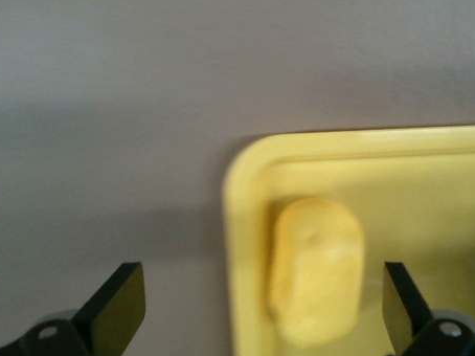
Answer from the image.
<question>Would the potato go between two walls 1.9 inches apart? (yes/no)</question>
<answer>no</answer>
<question>How long is the potato physically? No need to be exact.</question>
<answer>4 inches</answer>
<question>camera to the potato distance pls
No need to be exact.</question>
<answer>10 inches</answer>
